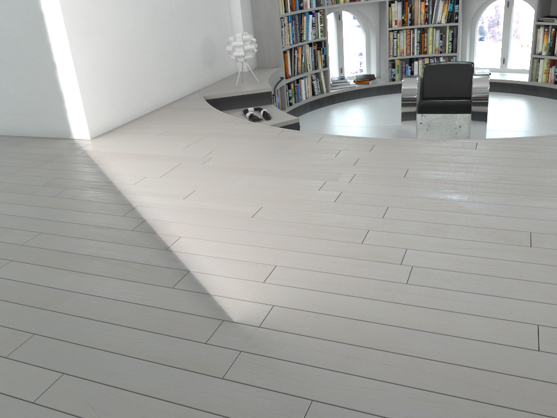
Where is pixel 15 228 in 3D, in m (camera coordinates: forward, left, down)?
(2.78, 1.35, 0.10)

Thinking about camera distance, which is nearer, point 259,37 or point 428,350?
point 428,350

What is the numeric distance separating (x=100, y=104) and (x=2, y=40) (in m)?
0.88

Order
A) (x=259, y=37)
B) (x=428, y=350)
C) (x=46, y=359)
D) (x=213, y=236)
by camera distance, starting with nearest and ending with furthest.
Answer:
(x=428, y=350) → (x=46, y=359) → (x=213, y=236) → (x=259, y=37)

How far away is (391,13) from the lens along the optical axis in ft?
23.7

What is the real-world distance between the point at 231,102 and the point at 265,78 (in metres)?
0.70

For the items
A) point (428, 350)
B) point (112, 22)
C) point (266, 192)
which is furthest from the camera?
point (112, 22)

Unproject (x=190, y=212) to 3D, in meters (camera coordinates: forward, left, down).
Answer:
(2.78, 0.45, 0.02)

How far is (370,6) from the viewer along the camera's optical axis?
7437 millimetres

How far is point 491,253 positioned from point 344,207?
0.75m

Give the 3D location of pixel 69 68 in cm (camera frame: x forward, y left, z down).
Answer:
(401, 156, -105)

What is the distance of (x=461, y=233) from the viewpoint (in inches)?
92.2

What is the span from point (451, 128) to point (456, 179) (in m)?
2.72

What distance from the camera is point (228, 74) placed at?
618 cm

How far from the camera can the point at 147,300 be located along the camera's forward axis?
2.07 metres

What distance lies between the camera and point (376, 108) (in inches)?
276

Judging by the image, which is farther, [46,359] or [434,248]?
[434,248]

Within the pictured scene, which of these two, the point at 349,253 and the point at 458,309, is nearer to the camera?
the point at 458,309

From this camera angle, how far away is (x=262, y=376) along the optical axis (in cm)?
164

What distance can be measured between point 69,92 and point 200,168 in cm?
147

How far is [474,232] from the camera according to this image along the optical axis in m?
2.34

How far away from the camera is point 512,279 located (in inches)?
78.5

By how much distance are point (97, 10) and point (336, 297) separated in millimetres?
3285
